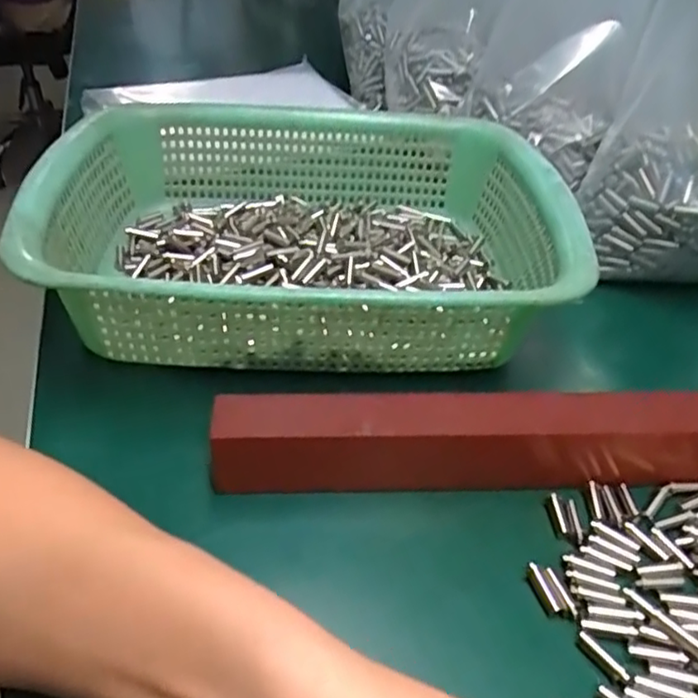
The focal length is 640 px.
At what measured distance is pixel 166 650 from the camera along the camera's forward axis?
0.175 meters

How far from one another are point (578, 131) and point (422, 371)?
240 mm

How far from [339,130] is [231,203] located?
0.096 meters

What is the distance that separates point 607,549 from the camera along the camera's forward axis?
27.2 centimetres

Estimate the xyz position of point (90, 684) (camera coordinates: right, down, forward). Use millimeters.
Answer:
(-75, 97, 185)

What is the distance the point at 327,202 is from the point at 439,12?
246 mm

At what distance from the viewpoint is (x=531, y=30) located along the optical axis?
0.471 metres

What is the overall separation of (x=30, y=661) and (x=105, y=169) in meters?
0.297

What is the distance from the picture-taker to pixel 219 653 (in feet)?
0.549

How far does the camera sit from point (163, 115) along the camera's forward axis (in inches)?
17.12

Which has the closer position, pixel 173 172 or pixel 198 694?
pixel 198 694

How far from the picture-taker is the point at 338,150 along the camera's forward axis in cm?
46.5

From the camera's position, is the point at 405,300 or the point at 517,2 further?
the point at 517,2

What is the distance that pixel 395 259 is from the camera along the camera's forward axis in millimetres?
379

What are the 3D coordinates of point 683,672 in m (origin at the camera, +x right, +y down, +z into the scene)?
(0.121, 0.117, 0.234)

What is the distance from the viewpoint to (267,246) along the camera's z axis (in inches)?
14.70

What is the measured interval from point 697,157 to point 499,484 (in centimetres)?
24.9

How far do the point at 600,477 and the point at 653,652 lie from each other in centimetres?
8.1

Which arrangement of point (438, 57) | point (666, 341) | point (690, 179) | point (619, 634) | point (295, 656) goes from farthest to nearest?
point (438, 57), point (666, 341), point (690, 179), point (619, 634), point (295, 656)

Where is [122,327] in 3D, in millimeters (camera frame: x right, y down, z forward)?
(-111, -11, 312)

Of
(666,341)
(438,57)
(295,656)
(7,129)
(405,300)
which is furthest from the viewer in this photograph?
(7,129)

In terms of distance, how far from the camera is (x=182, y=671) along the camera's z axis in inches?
6.76

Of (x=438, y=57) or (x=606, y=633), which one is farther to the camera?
(x=438, y=57)
